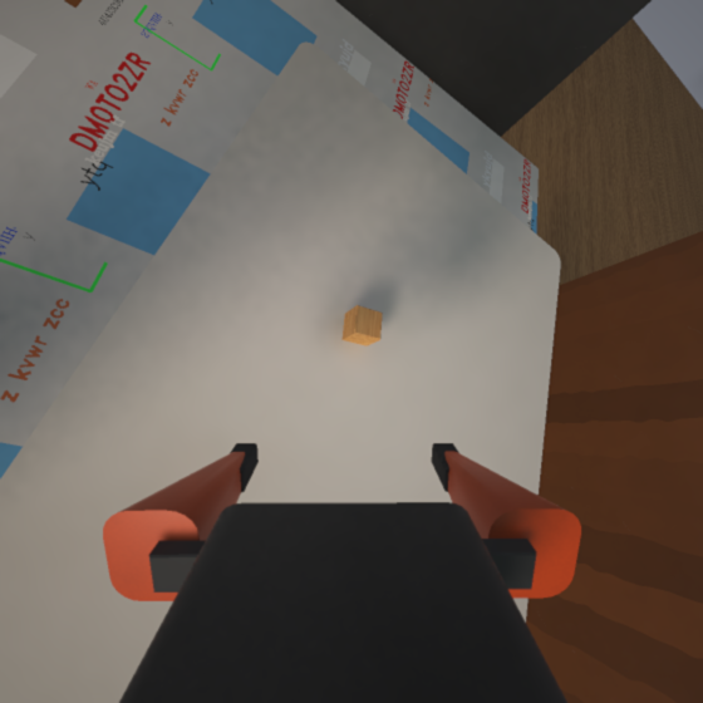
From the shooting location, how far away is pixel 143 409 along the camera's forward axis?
19.7 cm

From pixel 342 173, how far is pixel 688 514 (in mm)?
595

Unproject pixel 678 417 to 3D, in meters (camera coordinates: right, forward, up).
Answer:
(0.464, 0.474, -0.094)

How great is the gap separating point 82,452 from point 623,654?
0.666 meters

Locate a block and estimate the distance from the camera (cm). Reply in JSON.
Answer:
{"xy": [362, 325], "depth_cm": 25.2}

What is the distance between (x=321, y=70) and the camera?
31.9 centimetres

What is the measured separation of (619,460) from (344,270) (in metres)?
0.538

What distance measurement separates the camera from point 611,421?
1.788 feet

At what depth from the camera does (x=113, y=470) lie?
0.184 metres

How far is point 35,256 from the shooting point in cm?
19.0

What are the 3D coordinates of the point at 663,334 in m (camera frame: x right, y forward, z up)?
(0.489, 0.523, 0.027)

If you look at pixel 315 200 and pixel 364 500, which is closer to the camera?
pixel 364 500

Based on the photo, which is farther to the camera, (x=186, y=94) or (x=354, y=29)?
(x=354, y=29)

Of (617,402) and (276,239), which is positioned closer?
(276,239)

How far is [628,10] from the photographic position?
1.403 feet

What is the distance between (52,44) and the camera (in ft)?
0.711

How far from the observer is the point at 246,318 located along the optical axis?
23.6 centimetres

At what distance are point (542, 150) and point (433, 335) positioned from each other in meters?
2.129
